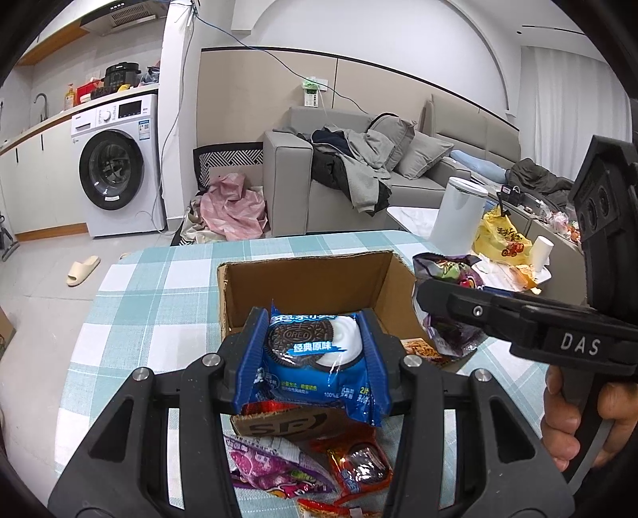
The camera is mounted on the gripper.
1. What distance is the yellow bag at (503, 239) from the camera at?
It's roughly 69.2 cm from the lens.
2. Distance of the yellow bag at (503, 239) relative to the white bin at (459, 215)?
Around 25.6 cm, point to point.
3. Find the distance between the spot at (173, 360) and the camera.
The spot at (173, 360) sits about 24.6 cm away.
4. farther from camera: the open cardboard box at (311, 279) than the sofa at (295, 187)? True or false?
False
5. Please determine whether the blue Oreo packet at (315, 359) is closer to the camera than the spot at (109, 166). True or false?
True
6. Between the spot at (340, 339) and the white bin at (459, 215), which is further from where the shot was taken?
The white bin at (459, 215) is deeper.
